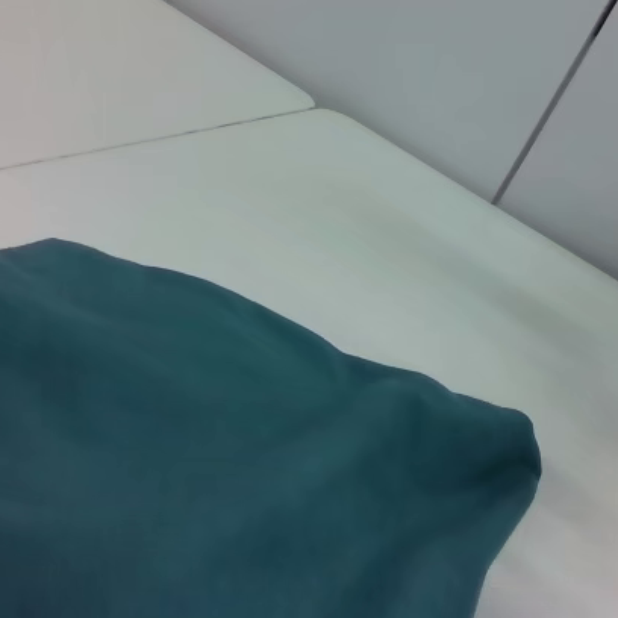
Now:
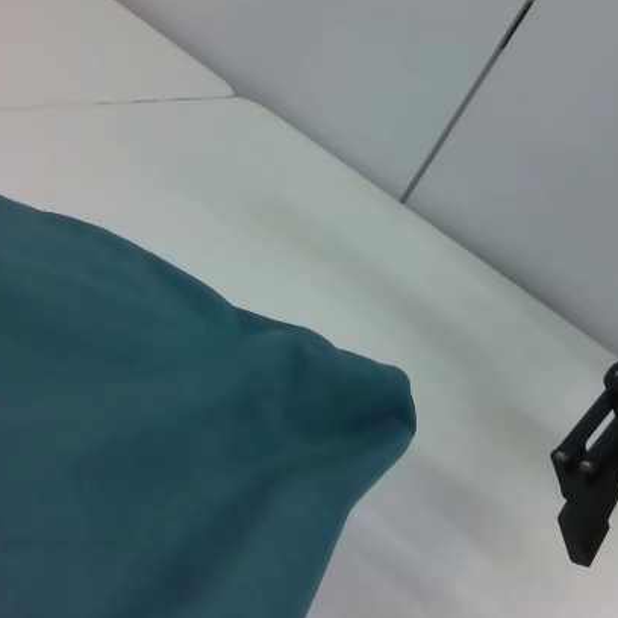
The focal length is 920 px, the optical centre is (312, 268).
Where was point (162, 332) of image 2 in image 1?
[278, 392]
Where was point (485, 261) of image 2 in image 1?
[586, 259]
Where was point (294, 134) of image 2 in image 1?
[379, 140]
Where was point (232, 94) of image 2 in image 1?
[314, 106]
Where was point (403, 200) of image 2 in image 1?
[496, 201]
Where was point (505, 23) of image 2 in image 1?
[595, 11]
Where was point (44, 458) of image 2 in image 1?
[180, 557]
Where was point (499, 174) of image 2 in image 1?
[596, 168]
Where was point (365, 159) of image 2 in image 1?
[454, 161]
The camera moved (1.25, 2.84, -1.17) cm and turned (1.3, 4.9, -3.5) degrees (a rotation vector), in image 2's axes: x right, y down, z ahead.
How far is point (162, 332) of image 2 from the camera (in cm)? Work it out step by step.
Same point in image 1: (278, 392)
Lens distortion: small
Corrected for the turn = (278, 392) rotated by (-1.3, -4.9, 3.5) degrees = (190, 410)
Parallax in y = 410 - 332 = 78 px
Pixels from centre = 410 - 268 = 142 px
Depth = (focal length · move down - pixels from centre · move ahead) / parallax = (920 · 2.84 - 142 · (-1.17)) / 78 = (2612.8 - (-166.14)) / 78 = 2778.94 / 78 = 35.6 cm
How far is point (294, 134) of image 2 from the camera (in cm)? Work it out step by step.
Same point in image 1: (379, 140)
Lens distortion: small
Corrected for the turn = (379, 140) rotated by (-1.3, -4.9, 3.5) degrees = (307, 163)
Parallax in y = 163 - 134 = 29 px
Pixels from centre = 163 - 268 = -105 px
Depth = (focal length · move down - pixels from centre · move ahead) / parallax = (920 · 2.84 - (-105) · (-1.17)) / 29 = (2612.8 - 122.85) / 29 = 2489.95 / 29 = 85.9 cm
